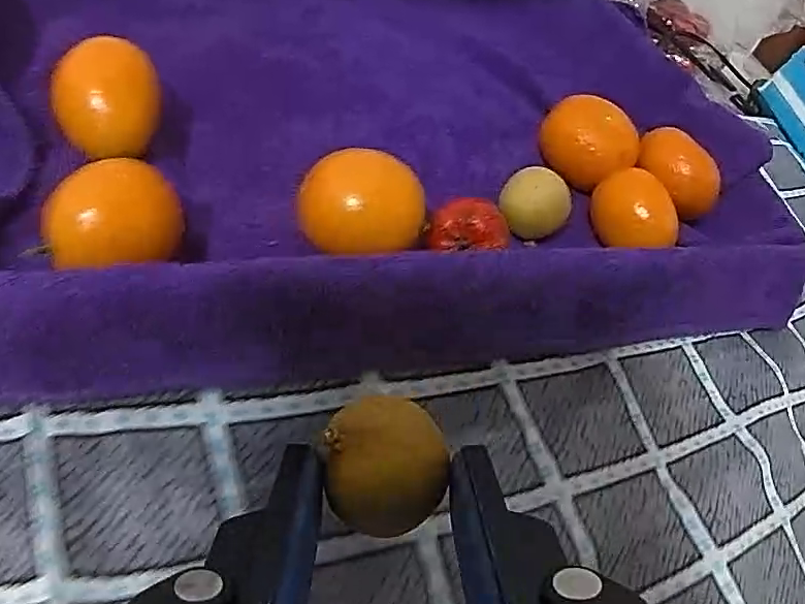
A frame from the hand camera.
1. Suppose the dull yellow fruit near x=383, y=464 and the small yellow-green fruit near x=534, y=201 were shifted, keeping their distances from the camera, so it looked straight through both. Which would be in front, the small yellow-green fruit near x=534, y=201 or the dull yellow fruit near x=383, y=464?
the dull yellow fruit
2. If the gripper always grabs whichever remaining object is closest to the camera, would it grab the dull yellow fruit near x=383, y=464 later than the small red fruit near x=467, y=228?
no
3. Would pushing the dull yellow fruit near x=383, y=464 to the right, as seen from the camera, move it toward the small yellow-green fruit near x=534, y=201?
yes
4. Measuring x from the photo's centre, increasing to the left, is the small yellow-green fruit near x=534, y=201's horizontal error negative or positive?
negative
